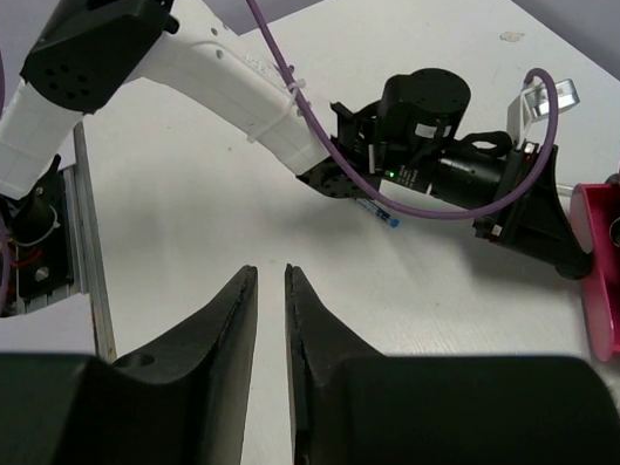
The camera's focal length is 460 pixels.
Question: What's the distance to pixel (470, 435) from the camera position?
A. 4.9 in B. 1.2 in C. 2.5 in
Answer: B. 1.2 in

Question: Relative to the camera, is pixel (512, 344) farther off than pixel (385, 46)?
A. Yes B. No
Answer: B. No

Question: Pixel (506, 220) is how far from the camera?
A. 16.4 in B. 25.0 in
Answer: A. 16.4 in

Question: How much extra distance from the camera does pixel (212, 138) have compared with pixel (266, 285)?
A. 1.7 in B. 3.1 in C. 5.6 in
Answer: C. 5.6 in

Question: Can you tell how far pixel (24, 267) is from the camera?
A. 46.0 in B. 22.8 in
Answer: B. 22.8 in

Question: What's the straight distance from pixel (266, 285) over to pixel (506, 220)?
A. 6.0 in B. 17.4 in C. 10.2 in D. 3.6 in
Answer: C. 10.2 in

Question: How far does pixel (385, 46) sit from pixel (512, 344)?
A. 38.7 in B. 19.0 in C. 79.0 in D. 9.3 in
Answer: B. 19.0 in

